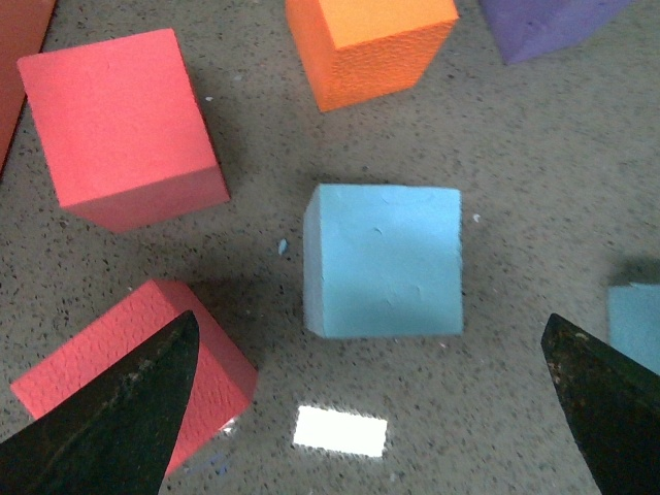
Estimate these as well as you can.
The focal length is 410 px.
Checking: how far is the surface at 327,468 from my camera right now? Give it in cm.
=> 20.7 cm, roughly.
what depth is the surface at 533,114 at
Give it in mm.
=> It's roughly 260 mm from the lens.
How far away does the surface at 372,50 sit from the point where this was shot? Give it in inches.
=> That's 7.4 in.
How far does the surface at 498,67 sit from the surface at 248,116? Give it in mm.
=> 163 mm
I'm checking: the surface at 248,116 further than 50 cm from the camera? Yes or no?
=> No
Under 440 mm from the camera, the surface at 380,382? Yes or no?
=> Yes
